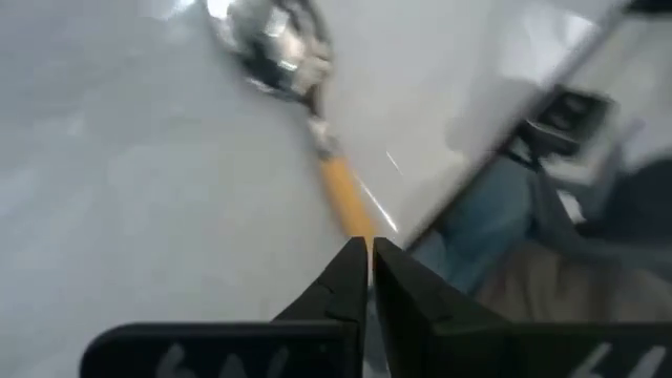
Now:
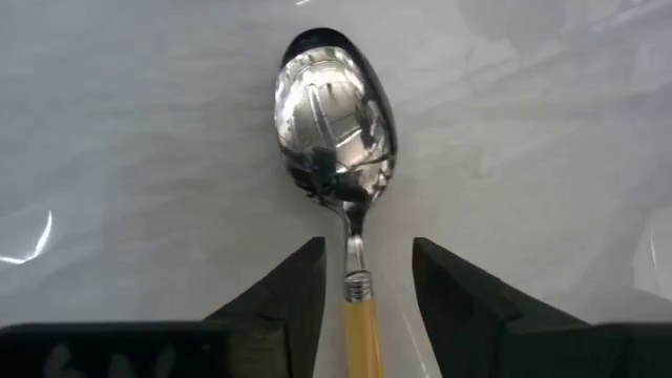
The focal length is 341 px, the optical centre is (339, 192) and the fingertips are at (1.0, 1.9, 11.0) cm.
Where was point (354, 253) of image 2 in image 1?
[319, 133]
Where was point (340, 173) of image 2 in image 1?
[292, 71]
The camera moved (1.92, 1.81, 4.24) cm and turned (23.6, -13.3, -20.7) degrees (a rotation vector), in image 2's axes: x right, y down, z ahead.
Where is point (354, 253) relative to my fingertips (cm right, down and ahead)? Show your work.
Same point in image 1: (319, 133)
Lens distortion: small
Without the rotation = (319, 133) rotated by (-23.6, 13.3, 20.7) degrees = (395, 285)
Parallax in x = 395 − 354 = 41 px
Pixels from centre = 395 − 339 = 56 px
Depth = (focal length × move right − pixels from centre × move ahead) ÷ parallax = (341 × 1.92 − 56 × 4.24) ÷ 41 = (654.72 − 237.44) ÷ 41 = 417.28 ÷ 41 = 10.2 cm
Right of the camera = (x − centre x) × depth ÷ focal length = (354 − 339) × 10.2 ÷ 341 = 0.4 cm
Down from the camera = (y − centre y) × depth ÷ focal length = (253 − 192) × 10.2 ÷ 341 = 1.8 cm
From the fingertips = (right, down, depth) − fingertips = (0.4, 1.8, 10.2) − (1.0, 1.9, 11.0) = (-0.6, -0.1, -0.8) cm
Between the fingers? yes
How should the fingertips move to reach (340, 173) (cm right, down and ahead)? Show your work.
Same point in image 1: (292, 71)
Lens distortion: small
Without the rotation = (292, 71) rotated by (-23.6, 13.3, 20.7) degrees = (390, 220)
Parallax in x = 390 − 340 = 50 px
Pixels from centre = 390 − 339 = 51 px
Depth = (focal length × move right − pixels from centre × move ahead) ÷ parallax = (341 × 1.92 − 51 × 4.24) ÷ 50 = (654.72 − 216.24) ÷ 50 = 438.48 ÷ 50 = 8.8 cm
Right of the camera = (x − centre x) × depth ÷ focal length = (340 − 339) × 8.8 ÷ 341 = 0.0 cm
Down from the camera = (y − centre y) × depth ÷ focal length = (173 − 192) × 8.8 ÷ 341 = -0.5 cm
From the fingertips = (right, down, depth) − fingertips = (0.0, -0.5, 8.8) − (1.0, 1.9, 11.0) = (-1.0, -2.4, -2.2) cm
Between the fingers? no
